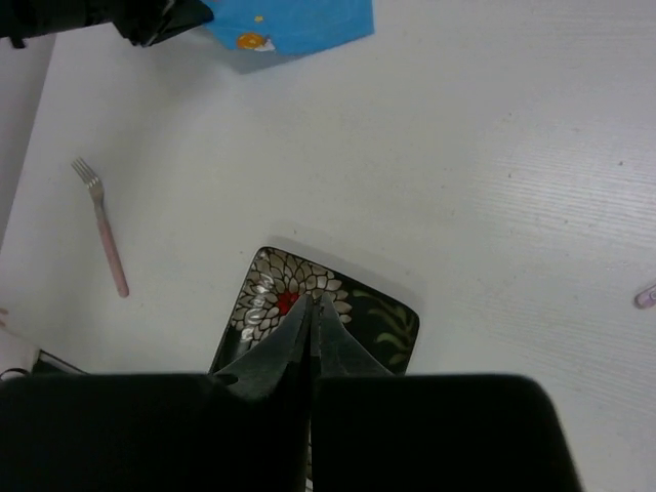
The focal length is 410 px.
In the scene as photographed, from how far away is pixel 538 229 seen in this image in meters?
0.356

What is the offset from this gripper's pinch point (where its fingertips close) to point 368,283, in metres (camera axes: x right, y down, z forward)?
(0.044, 0.016, 0.261)

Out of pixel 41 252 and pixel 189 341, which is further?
pixel 41 252

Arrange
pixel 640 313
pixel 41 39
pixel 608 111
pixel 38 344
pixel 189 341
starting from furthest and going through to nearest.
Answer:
pixel 41 39
pixel 38 344
pixel 189 341
pixel 608 111
pixel 640 313

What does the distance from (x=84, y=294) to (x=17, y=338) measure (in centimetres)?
15.6

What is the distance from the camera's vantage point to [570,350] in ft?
1.106

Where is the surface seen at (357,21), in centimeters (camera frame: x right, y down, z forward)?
(3.0, -25.1, 44.3)

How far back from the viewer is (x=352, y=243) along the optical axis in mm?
421

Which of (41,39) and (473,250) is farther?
(41,39)

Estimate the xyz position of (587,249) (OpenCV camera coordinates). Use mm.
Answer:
(218, 1, 340)

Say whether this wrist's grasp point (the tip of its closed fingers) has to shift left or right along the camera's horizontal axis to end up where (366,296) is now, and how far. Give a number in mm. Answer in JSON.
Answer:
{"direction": "right", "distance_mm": 40}

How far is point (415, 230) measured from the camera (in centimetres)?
39.8

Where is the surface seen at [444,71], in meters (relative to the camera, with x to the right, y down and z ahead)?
(0.114, -0.178, 0.403)

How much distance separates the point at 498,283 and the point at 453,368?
0.289ft

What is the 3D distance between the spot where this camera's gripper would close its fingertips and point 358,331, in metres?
0.255

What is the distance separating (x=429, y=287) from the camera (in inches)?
15.23

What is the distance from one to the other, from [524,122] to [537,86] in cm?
3.5

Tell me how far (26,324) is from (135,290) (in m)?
0.230

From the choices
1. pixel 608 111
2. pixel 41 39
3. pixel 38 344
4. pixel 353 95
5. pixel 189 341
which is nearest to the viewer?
pixel 608 111

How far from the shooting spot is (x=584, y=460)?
325mm

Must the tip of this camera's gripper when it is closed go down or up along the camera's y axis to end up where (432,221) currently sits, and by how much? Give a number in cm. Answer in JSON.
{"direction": "up", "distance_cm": 4.5}

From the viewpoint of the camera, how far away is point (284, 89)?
0.473m

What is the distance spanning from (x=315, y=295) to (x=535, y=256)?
211 mm

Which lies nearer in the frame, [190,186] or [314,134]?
[314,134]

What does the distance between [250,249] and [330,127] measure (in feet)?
0.538

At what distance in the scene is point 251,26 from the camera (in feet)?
1.463

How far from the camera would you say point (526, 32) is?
37.8 centimetres
